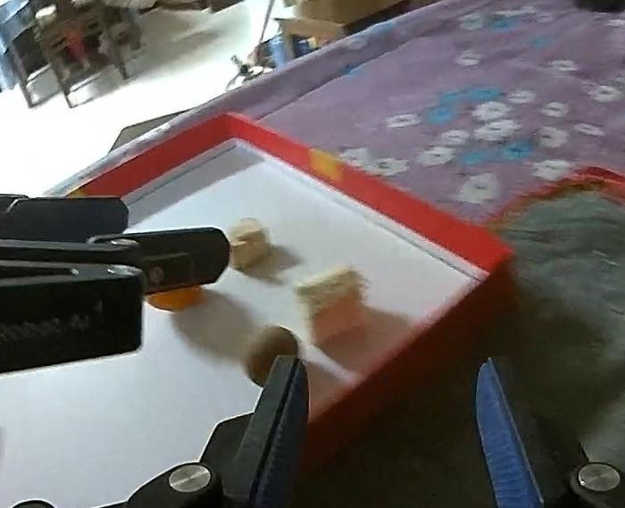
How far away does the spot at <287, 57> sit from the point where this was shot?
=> 1775 mm.
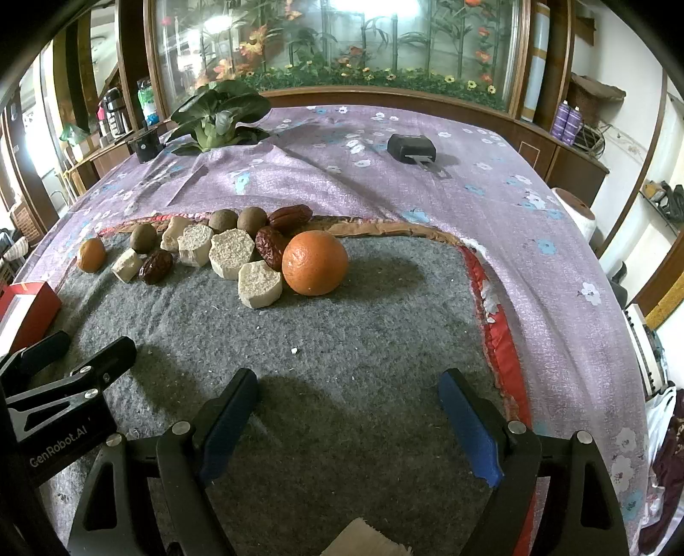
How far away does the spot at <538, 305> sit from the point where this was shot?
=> 139 mm.
